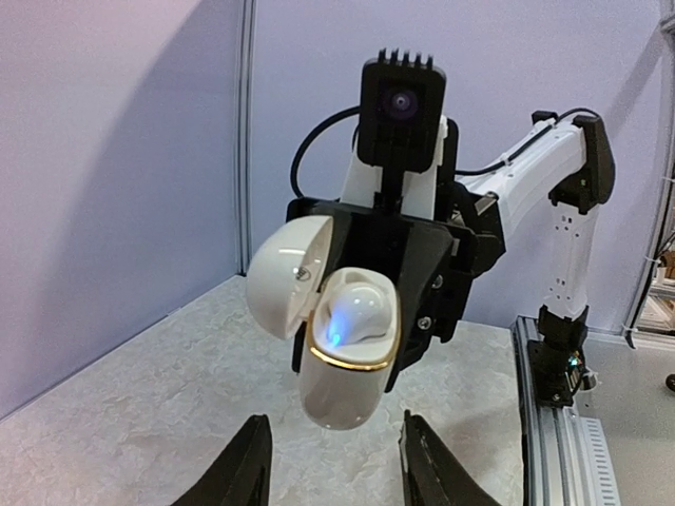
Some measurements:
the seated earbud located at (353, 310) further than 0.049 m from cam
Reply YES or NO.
YES.
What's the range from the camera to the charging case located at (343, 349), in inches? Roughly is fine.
It's roughly 3 in from the lens.
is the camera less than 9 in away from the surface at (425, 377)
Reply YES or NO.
NO.
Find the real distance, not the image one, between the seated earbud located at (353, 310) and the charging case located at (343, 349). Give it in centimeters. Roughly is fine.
Roughly 1 cm.
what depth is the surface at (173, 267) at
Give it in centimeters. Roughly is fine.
74 cm from the camera.
